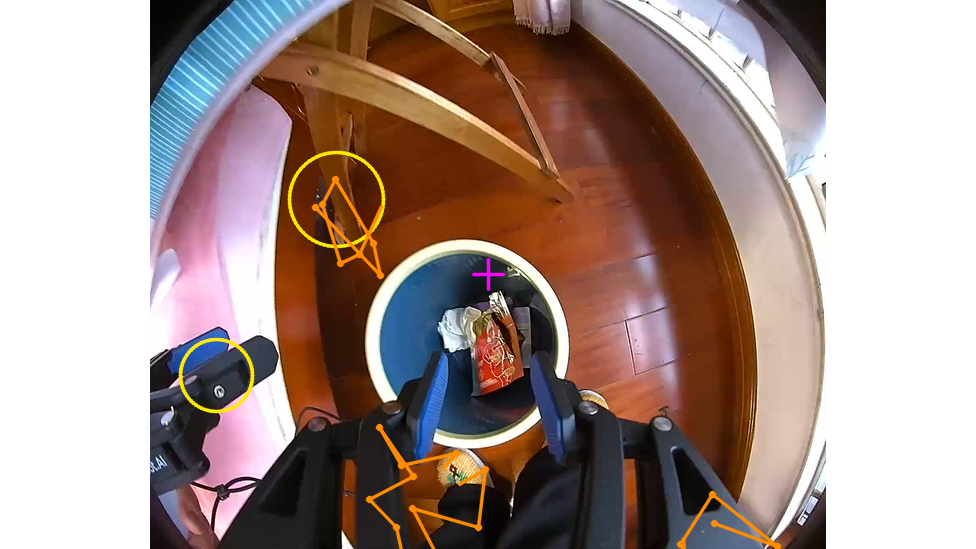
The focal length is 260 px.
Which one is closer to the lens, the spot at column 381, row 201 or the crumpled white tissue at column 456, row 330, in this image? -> The crumpled white tissue at column 456, row 330.
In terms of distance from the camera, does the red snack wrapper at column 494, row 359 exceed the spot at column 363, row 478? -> Yes.
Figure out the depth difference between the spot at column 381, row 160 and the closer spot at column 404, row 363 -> 27.6 cm.
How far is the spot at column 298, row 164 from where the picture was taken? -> 38.8 cm.
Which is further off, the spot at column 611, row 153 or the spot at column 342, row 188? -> The spot at column 611, row 153.
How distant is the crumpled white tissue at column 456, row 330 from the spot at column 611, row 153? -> 55.3 cm.
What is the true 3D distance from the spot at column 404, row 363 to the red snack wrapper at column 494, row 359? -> 15.0 cm.
